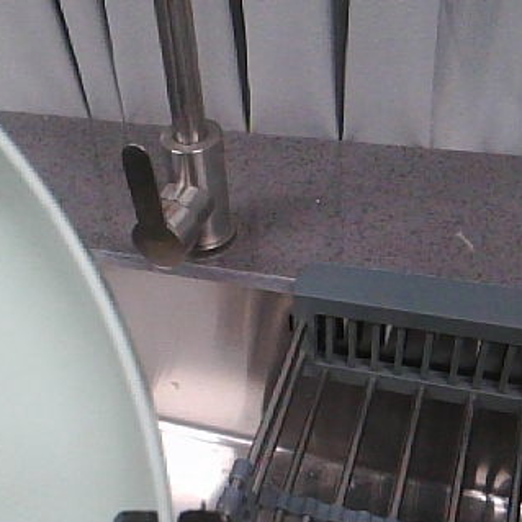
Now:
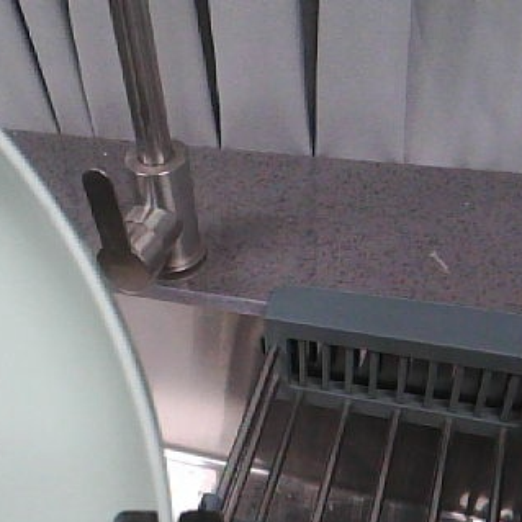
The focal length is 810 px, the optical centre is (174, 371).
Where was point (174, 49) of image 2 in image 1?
[205, 35]
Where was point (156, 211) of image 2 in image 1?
[189, 189]
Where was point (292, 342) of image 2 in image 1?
[319, 318]
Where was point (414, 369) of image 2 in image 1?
[440, 345]
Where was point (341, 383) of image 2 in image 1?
[367, 360]
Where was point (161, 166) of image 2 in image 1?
[195, 144]
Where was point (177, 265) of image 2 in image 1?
[208, 244]
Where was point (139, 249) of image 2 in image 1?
[174, 225]
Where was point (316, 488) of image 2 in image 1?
[341, 464]
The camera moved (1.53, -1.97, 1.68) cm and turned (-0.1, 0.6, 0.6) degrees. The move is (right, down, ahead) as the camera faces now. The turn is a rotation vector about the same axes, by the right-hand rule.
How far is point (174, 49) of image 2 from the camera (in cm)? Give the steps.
Same point in image 1: (205, 35)
Lens distortion: small
Without the rotation = (205, 35) rotated by (0.1, -0.6, -0.6) degrees = (193, 33)
Shift in x = 193 - 174 = 19 px
Pixels from centre = 193 - 174 = 19 px
Depth = (focal length * move right - pixels from centre * move ahead) / shift = (810 * 1.53 - 19 * 1.68) / 19 = (1239.3 - 31.92) / 19 = 1207.38 / 19 = 63.5 cm
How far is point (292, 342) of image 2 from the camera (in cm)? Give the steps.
Same point in image 1: (319, 318)
Lens distortion: small
Without the rotation = (319, 318) rotated by (0.1, -0.6, -0.6) degrees = (310, 315)
Shift in y = 315 - 342 = -27 px
Pixels from centre = 315 - 371 = -56 px
Depth = (focal length * move down - pixels from centre * move ahead) / shift = (810 * (-1.97) - (-56) * 1.68) / (-27) = (-1595.7 - (-94.08)) / (-27) = -1501.62 / (-27) = 55.6 cm
